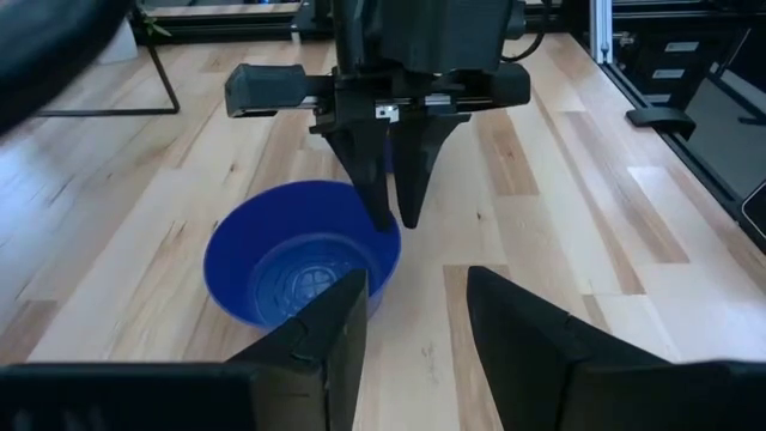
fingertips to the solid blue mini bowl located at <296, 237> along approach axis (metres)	0.166
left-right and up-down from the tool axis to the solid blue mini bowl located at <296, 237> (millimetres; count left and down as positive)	(76, 54)
